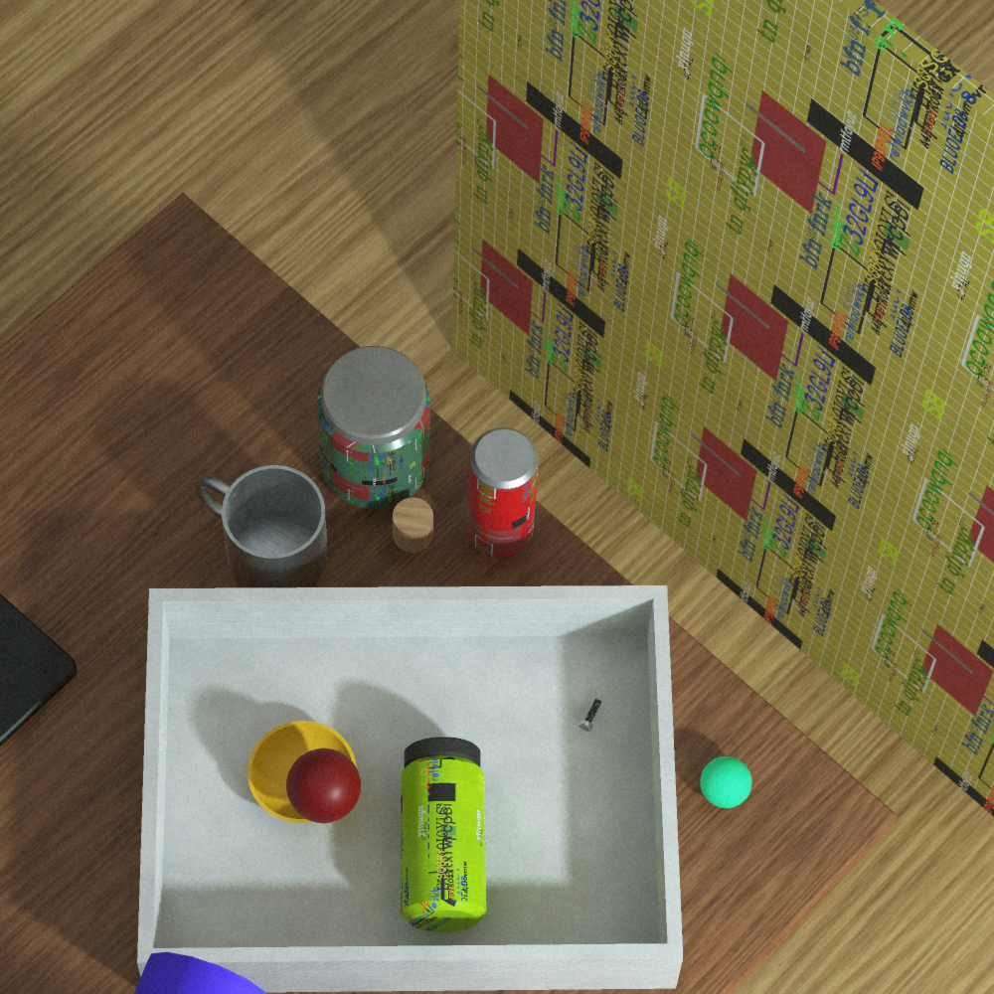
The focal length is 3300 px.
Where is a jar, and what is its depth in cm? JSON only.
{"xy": [442, 835], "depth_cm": 247.0}
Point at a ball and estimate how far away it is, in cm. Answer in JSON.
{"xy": [323, 785], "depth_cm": 247.5}
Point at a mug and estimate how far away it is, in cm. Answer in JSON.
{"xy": [270, 526], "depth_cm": 264.7}
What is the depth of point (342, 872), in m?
2.52
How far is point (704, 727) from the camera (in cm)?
258.5
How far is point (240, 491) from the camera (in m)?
2.59
